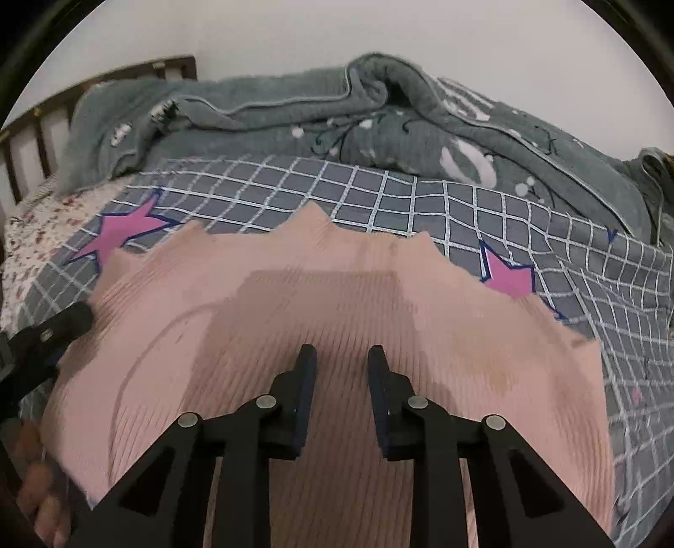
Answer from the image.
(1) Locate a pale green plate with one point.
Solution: I don't see the pale green plate anywhere in the frame.
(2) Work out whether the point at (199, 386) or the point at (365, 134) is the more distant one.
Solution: The point at (365, 134) is more distant.
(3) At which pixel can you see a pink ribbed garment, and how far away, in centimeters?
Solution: (329, 295), 16.1 centimetres
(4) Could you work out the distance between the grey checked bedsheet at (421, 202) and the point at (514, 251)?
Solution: Roughly 13.1 centimetres in a straight line.
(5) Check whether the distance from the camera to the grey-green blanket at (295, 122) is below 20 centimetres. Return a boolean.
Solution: false
